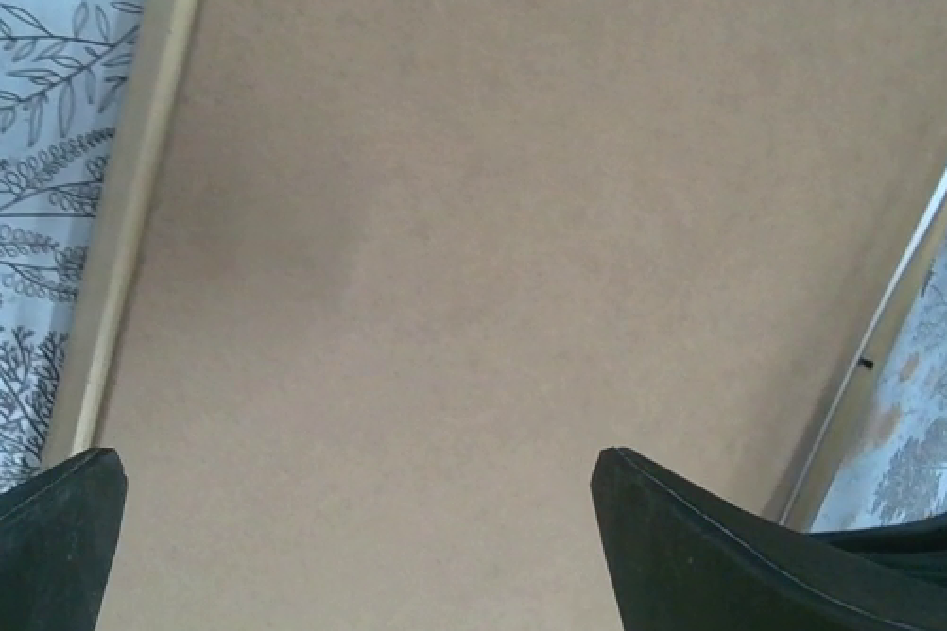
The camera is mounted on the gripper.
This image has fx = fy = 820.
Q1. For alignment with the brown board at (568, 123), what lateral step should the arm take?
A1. 55 mm to the right

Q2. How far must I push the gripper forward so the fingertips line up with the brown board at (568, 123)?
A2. 109 mm

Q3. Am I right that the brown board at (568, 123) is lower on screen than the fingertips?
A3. no

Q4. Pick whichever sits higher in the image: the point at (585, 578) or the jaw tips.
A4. the jaw tips

